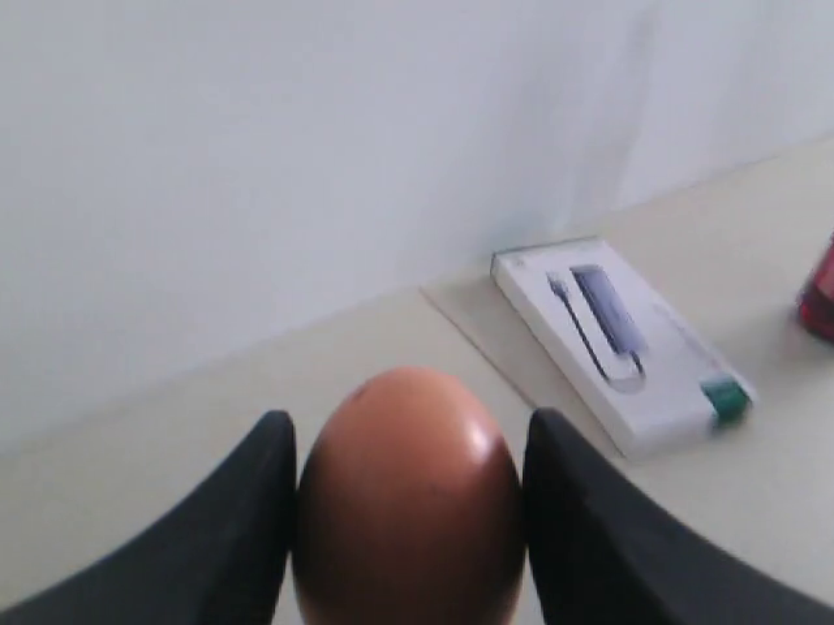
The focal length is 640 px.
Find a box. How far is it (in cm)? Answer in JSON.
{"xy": [661, 391], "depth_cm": 48.0}
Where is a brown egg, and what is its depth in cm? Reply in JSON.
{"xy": [409, 537], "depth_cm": 9.5}
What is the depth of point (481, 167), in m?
0.546
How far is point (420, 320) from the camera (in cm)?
54.8
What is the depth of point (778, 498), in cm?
42.8
